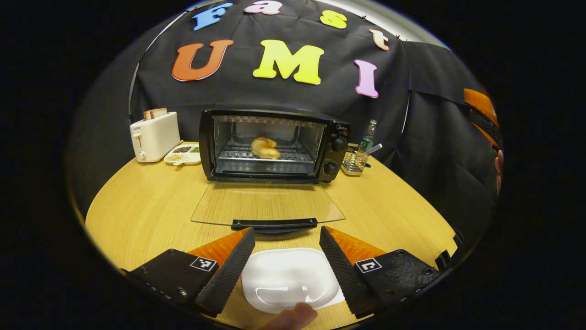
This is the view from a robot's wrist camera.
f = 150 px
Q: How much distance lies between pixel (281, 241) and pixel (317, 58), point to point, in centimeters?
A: 84.7 cm
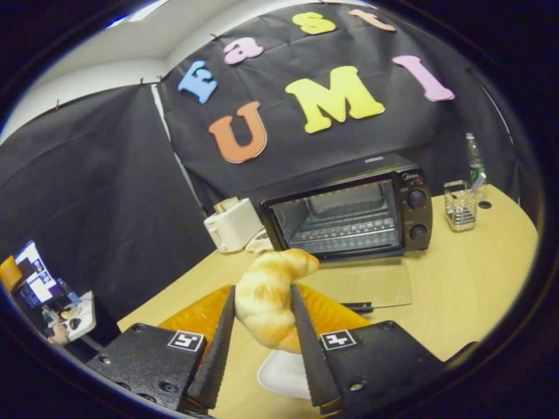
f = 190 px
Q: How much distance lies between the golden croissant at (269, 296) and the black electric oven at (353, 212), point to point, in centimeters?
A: 48.6 cm
